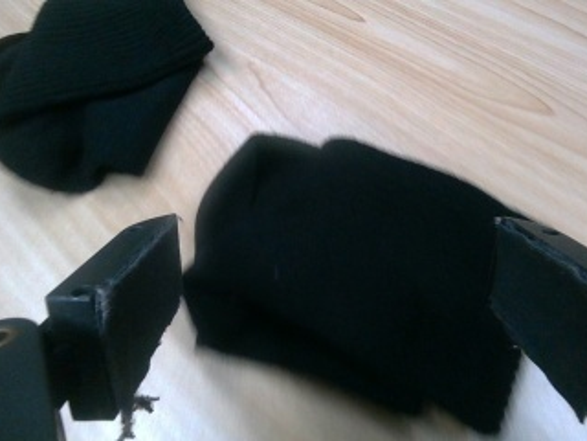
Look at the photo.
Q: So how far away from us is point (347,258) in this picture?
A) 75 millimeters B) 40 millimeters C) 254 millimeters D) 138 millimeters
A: D) 138 millimeters
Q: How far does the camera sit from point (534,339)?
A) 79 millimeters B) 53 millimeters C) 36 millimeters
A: A) 79 millimeters
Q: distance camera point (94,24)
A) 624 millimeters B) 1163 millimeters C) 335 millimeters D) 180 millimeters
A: D) 180 millimeters
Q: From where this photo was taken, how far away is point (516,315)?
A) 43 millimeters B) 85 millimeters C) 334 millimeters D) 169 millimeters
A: B) 85 millimeters
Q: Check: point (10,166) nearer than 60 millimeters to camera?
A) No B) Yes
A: A) No
